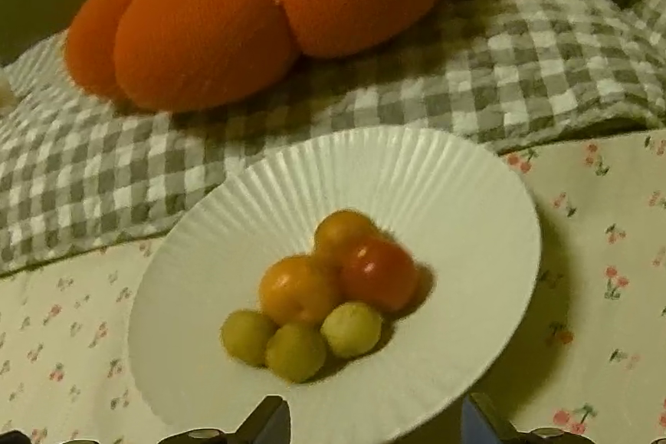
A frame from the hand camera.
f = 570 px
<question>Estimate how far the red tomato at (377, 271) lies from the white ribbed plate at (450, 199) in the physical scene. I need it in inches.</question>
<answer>~2.5 inches</answer>
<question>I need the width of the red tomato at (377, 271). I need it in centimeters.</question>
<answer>Probably around 3.8 centimeters.</answer>
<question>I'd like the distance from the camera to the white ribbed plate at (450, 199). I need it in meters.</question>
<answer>Roughly 0.297 meters.</answer>
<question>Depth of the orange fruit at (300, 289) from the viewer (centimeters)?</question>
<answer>The camera is 26.7 centimeters from the orange fruit at (300, 289).</answer>
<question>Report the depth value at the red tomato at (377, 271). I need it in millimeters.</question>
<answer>That's 262 millimeters.</answer>
